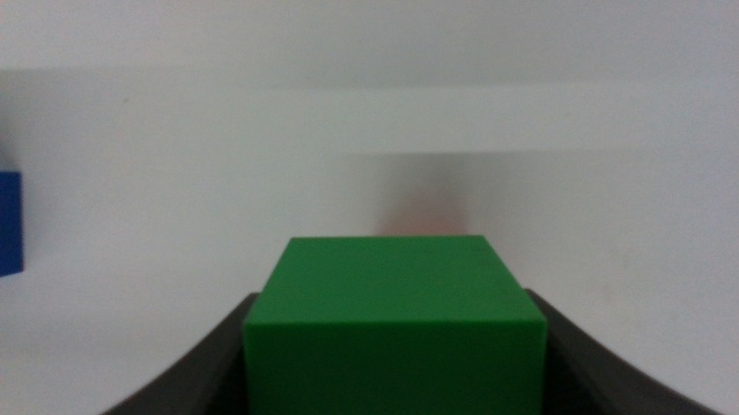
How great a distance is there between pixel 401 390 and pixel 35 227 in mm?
235

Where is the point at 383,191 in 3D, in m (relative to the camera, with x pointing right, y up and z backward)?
(0.007, 0.008, -0.250)

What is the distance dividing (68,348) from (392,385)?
22.5 cm

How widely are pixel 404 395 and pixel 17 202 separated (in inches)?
9.27

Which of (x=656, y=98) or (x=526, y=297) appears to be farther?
(x=656, y=98)

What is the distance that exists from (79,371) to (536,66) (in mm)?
267

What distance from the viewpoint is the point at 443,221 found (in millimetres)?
252

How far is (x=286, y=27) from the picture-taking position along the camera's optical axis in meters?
0.253

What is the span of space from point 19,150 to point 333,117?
15.4cm

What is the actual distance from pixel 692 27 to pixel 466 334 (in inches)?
9.42

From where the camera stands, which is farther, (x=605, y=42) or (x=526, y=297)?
(x=605, y=42)

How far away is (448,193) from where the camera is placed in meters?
0.253

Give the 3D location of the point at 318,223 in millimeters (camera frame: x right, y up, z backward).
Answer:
(-24, -8, -248)

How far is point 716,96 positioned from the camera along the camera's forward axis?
255 millimetres

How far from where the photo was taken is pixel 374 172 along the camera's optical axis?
0.822 feet

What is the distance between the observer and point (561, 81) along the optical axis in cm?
25.5

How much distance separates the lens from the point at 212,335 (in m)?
0.101

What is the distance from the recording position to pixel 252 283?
25.2 cm

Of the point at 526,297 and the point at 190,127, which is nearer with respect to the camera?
the point at 526,297

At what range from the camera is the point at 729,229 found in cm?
25.5

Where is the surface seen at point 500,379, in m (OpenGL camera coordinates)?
(0.024, -0.031, -0.095)
